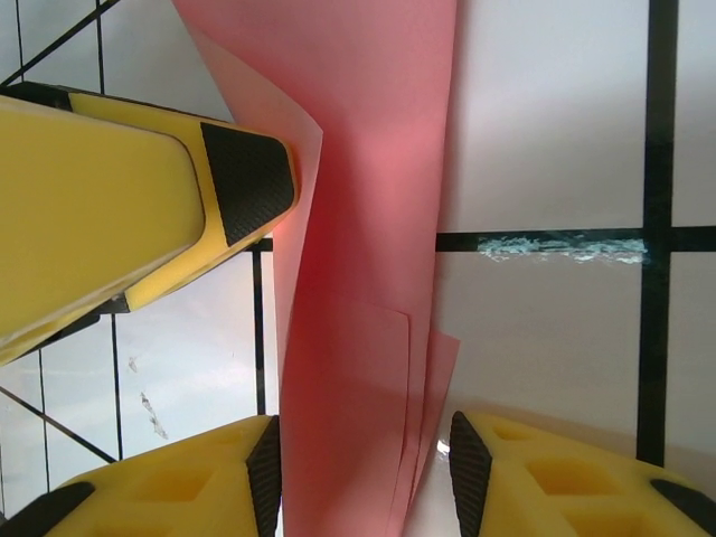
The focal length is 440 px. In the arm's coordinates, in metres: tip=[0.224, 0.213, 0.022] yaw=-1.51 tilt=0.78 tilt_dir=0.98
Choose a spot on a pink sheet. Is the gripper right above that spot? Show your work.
Pink sheet: at (366, 64)
Going straight down, the gripper lands at: (394, 422)
Offset right in the picture: about -0.005 m
Offset up in the picture: about 0.082 m
Picture right, in the arm's axes = (cos(yaw), sin(yaw)) = (cos(-1.51), sin(-1.51)) = (0.061, -0.998)
Picture up, in the arm's axes = (-sin(yaw), cos(yaw)) = (0.998, 0.061)
Move = offset right * picture right + offset up * picture up = -0.005 * (0.061, -0.998) + 0.082 * (0.998, 0.061) = (0.082, 0.010) m
New position = tip + move = (0.224, 0.213) + (0.082, 0.010) = (0.306, 0.223) m
Length of the move = sqrt(0.082^2 + 0.010^2) = 0.083 m
Lined up (within 0.02 m)? 0.083 >= 0.02, so no
